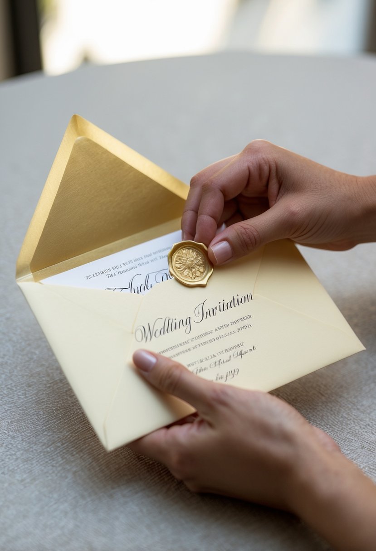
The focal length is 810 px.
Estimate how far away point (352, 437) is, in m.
0.508
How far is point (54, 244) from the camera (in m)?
0.520
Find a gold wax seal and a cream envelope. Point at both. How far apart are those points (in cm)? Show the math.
Gold wax seal: at (190, 263), depth ~ 52.4 cm
Cream envelope: at (171, 316), depth ~ 50.2 cm
Offset across the image ~ 3.5 cm
Depth offset = 52.4 - 50.2 = 2.2 cm
Total distance = sqrt(offset across the image**2 + depth offset**2) = sqrt(3.5**2 + 2.2**2) = 4.1 cm
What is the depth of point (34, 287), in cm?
50.2
